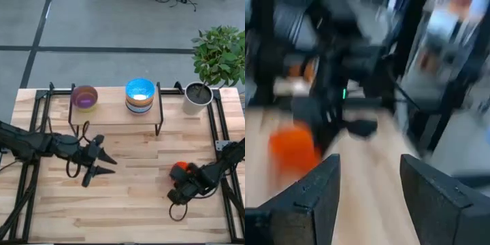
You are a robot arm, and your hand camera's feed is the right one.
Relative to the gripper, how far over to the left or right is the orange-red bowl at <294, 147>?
12.9 centimeters left
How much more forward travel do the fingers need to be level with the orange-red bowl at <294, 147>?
31.7 centimeters
